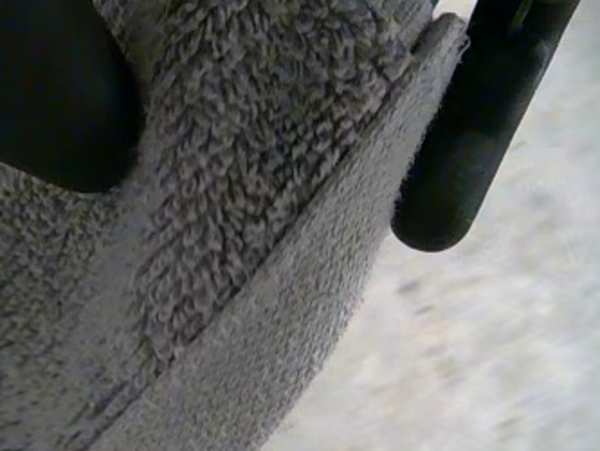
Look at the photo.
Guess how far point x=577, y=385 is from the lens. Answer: About 28.1 inches from the camera.
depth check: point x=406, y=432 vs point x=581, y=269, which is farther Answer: That's point x=581, y=269.
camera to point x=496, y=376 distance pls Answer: I'd say 26.4 inches.
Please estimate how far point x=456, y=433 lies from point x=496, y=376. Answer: My estimate is 3.0 inches.
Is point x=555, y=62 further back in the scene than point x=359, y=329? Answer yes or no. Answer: yes
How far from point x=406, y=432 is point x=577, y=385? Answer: The distance is about 8.2 inches.
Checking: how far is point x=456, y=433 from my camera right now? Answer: About 24.6 inches.
